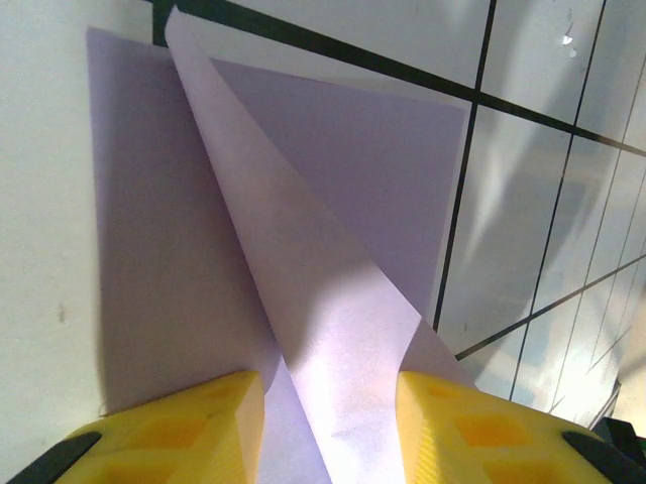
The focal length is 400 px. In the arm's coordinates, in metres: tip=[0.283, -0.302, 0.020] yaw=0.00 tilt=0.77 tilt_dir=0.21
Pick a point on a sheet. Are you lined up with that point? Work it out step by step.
Sheet: at (343, 151)
Going straight down, the gripper lands at: (327, 389)
Gap right in the picture: about 0.015 m
Gap up in the picture: about 0.053 m
Picture right, in the arm's axes = (cos(yaw), sin(yaw)) = (cos(0.00), sin(0.00)) = (1.000, 0.000)
Picture up, in the arm's axes = (-sin(yaw), cos(yaw)) = (0.000, 1.000)
Move = gap right * picture right + gap up * picture up = 0.015 * (1.000, 0.000) + 0.053 * (0.000, 1.000) = (0.015, 0.053) m
Target = tip + move = (0.283, -0.302) + (0.015, 0.053) = (0.298, -0.249) m
Distance to move = sqrt(0.015^2 + 0.053^2) = 0.055 m
Lined up (within 0.02 m)? 0.055 >= 0.02, so no
